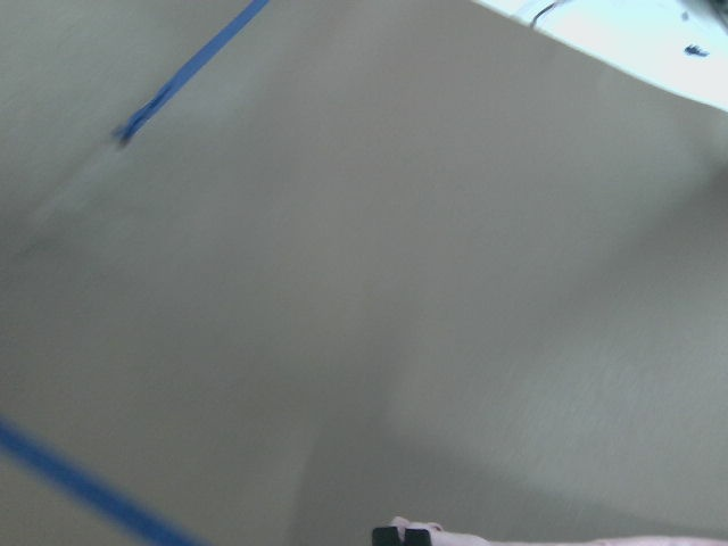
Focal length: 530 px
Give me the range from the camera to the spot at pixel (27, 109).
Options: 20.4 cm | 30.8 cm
30.8 cm

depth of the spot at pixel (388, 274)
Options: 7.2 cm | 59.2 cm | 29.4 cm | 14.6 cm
29.4 cm

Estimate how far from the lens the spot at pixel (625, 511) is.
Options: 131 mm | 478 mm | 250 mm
250 mm

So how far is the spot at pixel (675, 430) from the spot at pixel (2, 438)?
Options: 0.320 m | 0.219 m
0.320 m

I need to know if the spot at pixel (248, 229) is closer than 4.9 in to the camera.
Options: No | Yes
No

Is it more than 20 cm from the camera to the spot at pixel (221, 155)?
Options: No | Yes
Yes

